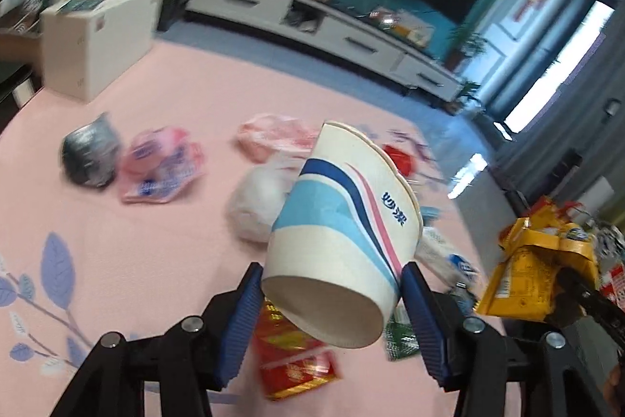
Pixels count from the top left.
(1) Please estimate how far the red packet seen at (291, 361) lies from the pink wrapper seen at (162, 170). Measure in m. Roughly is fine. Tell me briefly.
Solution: roughly 0.19 m
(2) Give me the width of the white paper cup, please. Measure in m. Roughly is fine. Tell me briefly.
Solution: Around 0.05 m, I'd say.
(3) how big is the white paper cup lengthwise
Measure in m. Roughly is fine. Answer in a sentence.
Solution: That's around 0.09 m.
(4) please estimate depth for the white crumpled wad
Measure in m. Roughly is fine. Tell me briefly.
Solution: Roughly 0.24 m.
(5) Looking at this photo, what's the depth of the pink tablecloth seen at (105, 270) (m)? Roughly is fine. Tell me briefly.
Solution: Estimated at 0.18 m.
